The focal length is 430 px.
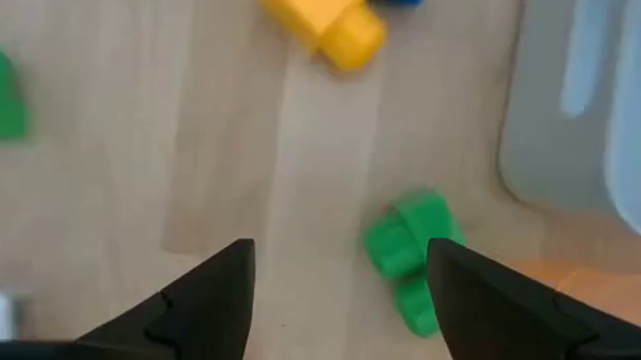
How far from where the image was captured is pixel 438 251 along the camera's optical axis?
10.0cm

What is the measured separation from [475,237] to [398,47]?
10.1 centimetres

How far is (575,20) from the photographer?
0.17 metres

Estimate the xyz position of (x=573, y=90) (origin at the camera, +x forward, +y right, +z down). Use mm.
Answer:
(161, 92, -33)

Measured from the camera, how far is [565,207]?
17.5 centimetres

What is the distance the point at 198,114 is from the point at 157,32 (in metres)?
0.04

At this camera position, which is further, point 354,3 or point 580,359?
point 354,3

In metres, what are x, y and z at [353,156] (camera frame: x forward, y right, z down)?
(0.209, 0.015, -0.011)

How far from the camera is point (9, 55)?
188 mm

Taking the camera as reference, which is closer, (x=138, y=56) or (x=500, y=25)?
(x=138, y=56)

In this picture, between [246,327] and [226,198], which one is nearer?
[246,327]

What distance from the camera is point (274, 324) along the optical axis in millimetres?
206

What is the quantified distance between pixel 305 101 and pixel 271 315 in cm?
10.4

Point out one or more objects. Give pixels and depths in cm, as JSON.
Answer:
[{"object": "yellow block", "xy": [321, 0], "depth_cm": 17.4}, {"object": "green block", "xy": [411, 257], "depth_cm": 18.7}]

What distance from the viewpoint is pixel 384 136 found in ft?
0.69

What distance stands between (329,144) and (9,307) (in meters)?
0.16

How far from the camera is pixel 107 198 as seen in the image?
195 mm

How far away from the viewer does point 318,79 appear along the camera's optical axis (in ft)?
0.68
